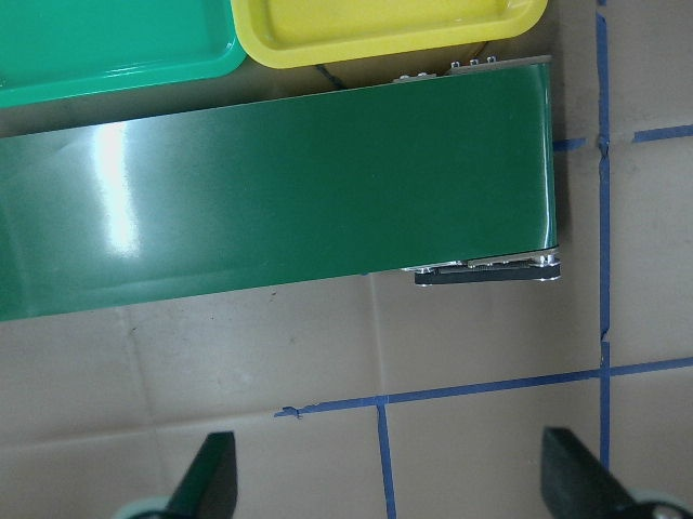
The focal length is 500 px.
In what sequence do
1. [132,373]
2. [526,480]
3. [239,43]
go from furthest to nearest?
[526,480] → [132,373] → [239,43]

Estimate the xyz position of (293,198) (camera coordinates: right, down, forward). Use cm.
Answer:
(-4.8, -4.7, 41.0)

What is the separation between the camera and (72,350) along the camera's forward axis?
51.1 centimetres

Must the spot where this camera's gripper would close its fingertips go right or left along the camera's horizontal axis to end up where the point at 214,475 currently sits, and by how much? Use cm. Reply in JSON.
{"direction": "left", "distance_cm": 4.5}

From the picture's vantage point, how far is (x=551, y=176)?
413mm

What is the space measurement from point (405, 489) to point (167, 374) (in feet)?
0.944

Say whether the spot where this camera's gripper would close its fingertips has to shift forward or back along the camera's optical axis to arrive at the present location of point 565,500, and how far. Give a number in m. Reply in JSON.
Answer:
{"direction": "back", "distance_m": 0.030}

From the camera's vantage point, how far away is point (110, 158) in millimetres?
398

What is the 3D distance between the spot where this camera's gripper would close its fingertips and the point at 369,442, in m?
0.408

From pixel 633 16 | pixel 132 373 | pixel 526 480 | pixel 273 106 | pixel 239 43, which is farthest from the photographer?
pixel 526 480

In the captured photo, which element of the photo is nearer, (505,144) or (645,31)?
(505,144)

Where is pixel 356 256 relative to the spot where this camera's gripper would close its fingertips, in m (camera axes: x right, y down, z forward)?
(-0.008, -0.060, 0.261)

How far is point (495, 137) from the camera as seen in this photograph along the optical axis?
403 mm

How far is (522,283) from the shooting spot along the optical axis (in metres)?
0.505

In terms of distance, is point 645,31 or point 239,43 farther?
point 645,31

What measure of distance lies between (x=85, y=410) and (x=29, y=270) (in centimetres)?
18.7

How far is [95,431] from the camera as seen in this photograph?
1.746 feet

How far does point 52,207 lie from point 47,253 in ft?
0.130

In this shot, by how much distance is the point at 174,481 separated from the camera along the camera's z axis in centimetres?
54.8

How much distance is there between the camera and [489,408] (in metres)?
0.535

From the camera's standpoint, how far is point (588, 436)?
545 mm

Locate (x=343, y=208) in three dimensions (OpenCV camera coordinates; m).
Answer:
(-0.008, -0.040, 0.412)

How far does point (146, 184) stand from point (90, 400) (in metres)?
0.265

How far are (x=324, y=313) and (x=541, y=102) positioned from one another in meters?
0.277

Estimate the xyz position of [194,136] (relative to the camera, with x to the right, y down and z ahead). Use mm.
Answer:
(-126, -95, 396)

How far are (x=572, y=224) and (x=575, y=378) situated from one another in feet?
0.550

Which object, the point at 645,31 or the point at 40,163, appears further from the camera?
the point at 645,31
